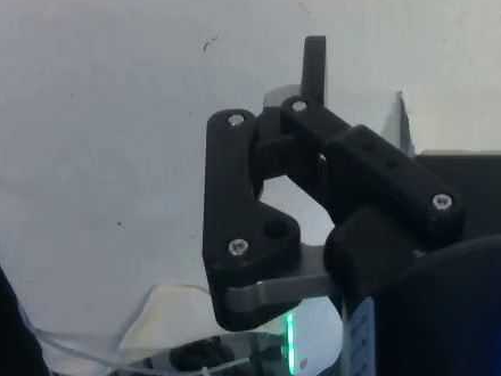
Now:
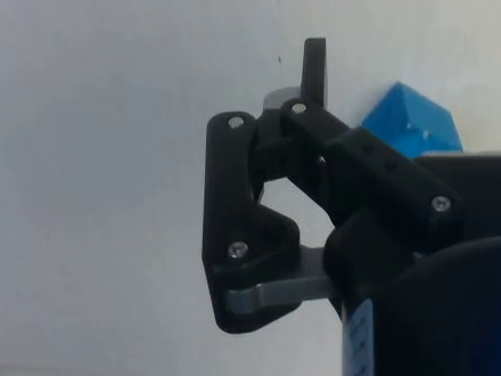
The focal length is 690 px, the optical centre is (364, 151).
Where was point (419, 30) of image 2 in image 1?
out of view
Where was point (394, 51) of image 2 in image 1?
out of view
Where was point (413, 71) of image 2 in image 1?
out of view
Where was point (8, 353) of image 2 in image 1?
out of view
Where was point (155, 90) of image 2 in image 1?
out of view
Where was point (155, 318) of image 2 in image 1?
[122, 69]
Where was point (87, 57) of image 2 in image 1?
out of view
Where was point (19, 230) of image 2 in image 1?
out of view
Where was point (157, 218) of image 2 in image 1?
out of view
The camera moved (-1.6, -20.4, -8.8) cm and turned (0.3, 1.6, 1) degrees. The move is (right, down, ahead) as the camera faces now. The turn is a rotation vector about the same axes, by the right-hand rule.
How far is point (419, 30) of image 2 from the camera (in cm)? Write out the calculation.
Same point in image 1: out of view, so can't triangulate
Depth by eye ≈ 46.1 cm
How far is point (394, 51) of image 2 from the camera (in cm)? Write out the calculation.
Same point in image 1: out of view, so can't triangulate
Depth by eye ≈ 47.0 cm
